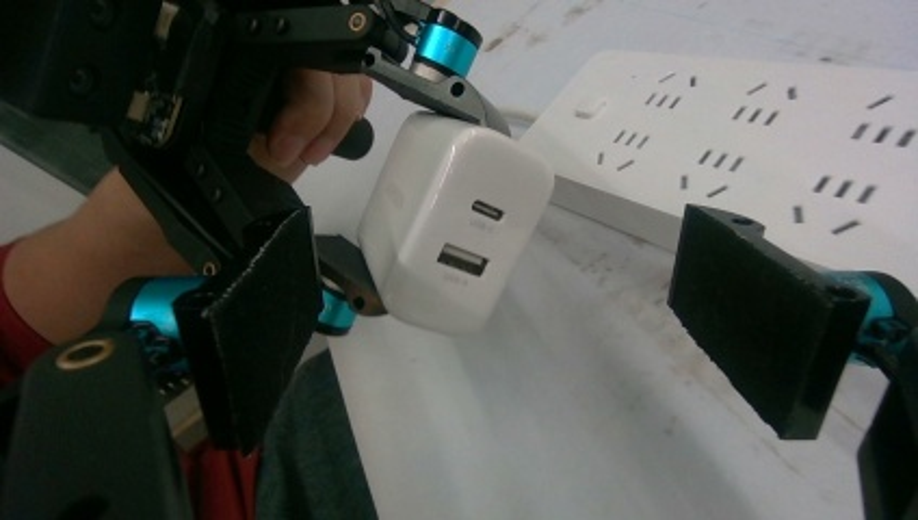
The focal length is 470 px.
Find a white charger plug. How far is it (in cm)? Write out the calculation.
Pixel: (457, 204)
Edge pixels: (398, 318), (492, 130)
Span in the image = sqrt((492 - 398)^2 + (318 - 130)^2) = 210 px
True span ≈ 5.0 cm
Depth = focal length * true span / span in the image = 470 * 5.0 / 210 = 11.2 cm
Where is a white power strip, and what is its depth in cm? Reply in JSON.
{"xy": [774, 141], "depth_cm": 17.8}
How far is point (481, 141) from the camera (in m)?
0.100
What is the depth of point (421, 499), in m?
0.200
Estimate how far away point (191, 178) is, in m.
0.156
